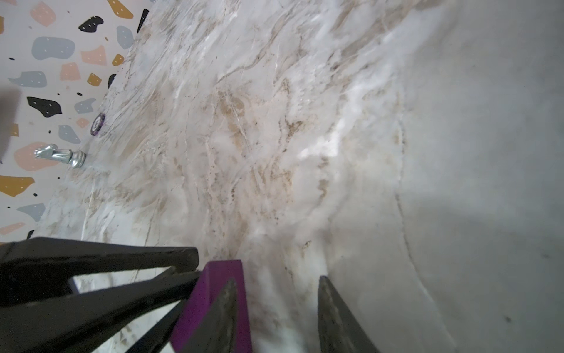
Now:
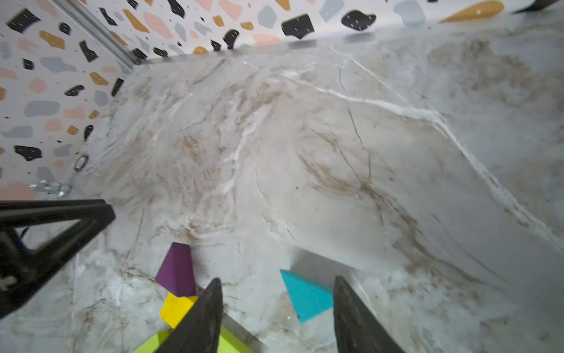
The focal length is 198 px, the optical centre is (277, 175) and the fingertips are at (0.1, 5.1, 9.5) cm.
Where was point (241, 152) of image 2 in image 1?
[347, 138]
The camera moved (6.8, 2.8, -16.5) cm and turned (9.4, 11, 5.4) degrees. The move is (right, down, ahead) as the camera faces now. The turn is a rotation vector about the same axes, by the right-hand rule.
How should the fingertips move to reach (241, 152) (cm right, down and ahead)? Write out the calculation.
In image 1: (347, 138)
Lens distortion: small
With the camera's turn undone = (347, 138) rotated by (-9.4, -11, -5.4) degrees = (304, 168)
Shift in x = 304 - 241 = 63 px
Pixels from centre = 304 - 277 = 27 px
Depth = (focal length * move right - pixels from centre * move ahead) / shift = (198 * 6.8 - 27 * (-16.5)) / 63 = (1346.4 - (-445.5)) / 63 = 1791.9 / 63 = 28.4 cm
Right of the camera: about -5.2 cm
Down from the camera: about -3.1 cm
From the fingertips = (right, down, depth) - fingertips = (-5.2, -3.1, 28.4) - (0.1, 5.1, 9.5) = (-5.3, -8.2, 18.9) cm
Between the fingers? no
